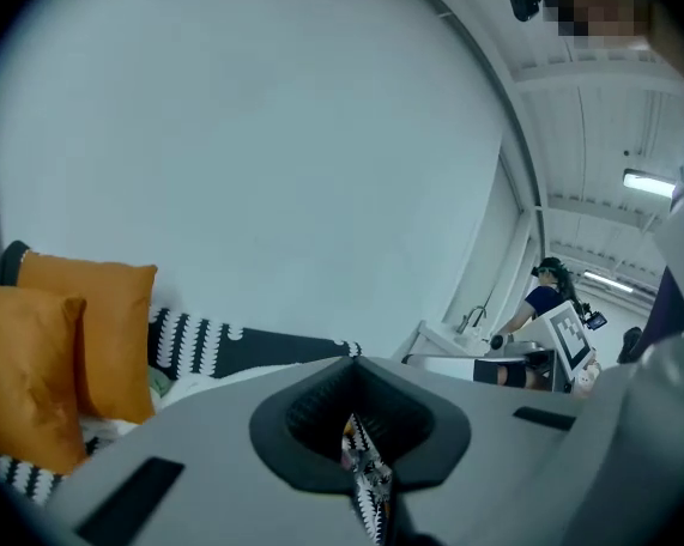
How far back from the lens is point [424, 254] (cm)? 86.3 centimeters
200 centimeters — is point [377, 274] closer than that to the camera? yes
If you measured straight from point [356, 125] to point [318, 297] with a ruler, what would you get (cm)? 66.0 centimeters
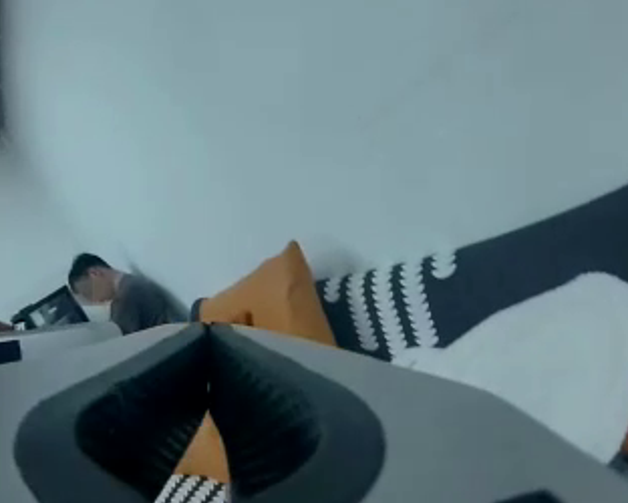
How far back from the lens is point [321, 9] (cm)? 44.3 centimeters
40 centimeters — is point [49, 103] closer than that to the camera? no
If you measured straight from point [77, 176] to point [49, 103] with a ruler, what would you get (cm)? 44.9 centimeters
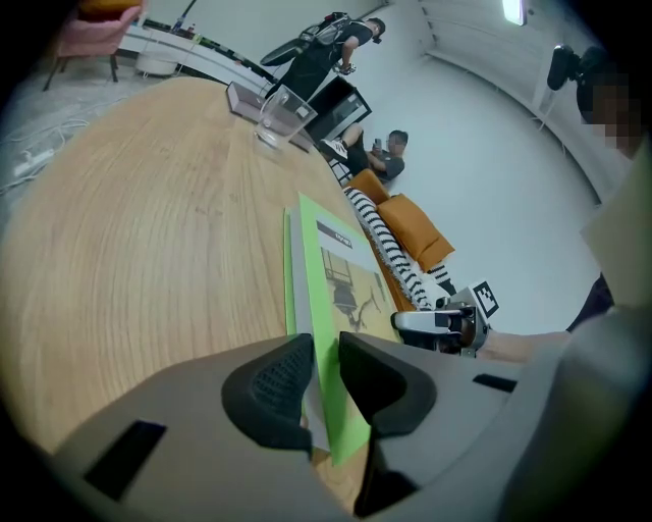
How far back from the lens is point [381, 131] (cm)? 176.1 centimeters
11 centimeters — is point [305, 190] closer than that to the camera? no
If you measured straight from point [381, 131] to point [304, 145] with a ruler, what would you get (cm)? 223.1 centimeters
